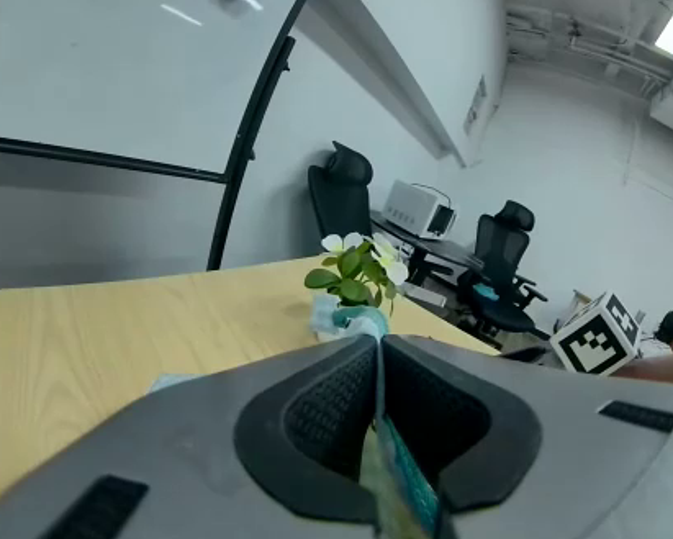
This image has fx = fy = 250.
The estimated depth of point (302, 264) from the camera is 50.5 centimetres.
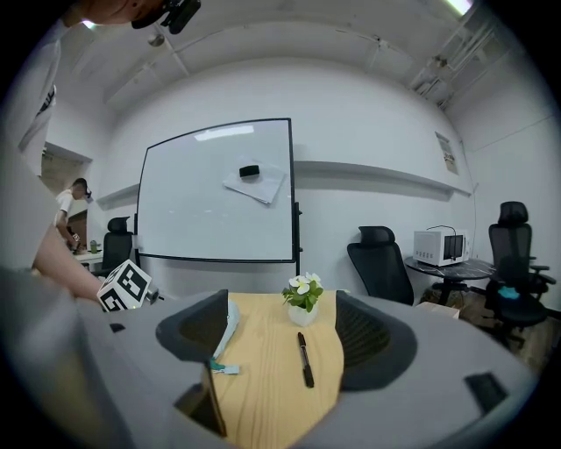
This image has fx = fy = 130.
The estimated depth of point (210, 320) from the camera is 6.2 centimetres.
